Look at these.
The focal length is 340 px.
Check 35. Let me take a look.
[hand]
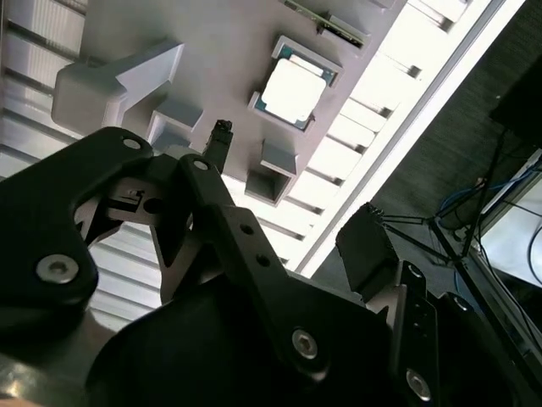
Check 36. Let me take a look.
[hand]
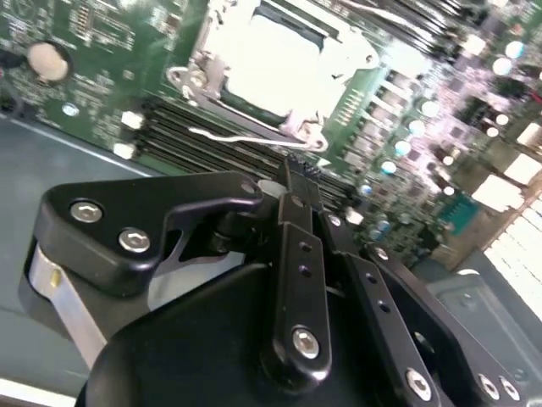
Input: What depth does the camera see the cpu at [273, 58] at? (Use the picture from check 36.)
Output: 17.9 cm.
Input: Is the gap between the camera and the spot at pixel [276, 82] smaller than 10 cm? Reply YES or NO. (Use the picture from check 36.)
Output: NO.
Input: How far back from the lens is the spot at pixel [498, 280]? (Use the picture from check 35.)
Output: 103.9 cm.
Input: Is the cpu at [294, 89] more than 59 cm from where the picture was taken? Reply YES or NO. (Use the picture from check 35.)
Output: NO.
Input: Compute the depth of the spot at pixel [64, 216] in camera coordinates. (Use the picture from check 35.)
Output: 6.9 cm.
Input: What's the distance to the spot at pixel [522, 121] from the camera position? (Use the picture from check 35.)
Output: 111.6 cm.
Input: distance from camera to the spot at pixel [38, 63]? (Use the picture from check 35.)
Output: 28.7 cm.
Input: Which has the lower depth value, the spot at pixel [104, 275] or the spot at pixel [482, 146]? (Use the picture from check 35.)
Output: The spot at pixel [104, 275].
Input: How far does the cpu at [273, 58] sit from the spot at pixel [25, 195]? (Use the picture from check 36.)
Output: 14.1 cm.
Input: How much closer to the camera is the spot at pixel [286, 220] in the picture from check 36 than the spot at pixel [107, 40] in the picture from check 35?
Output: 16.8 cm.
